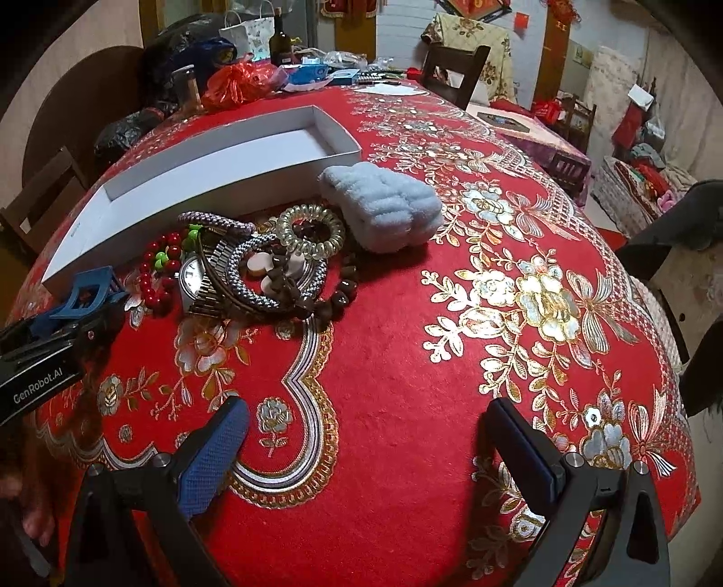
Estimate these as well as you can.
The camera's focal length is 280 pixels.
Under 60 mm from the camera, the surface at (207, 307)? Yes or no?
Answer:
No
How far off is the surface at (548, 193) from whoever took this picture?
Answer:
227 mm
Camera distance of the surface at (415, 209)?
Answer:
140 mm
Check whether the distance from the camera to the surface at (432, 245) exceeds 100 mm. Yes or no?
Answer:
Yes
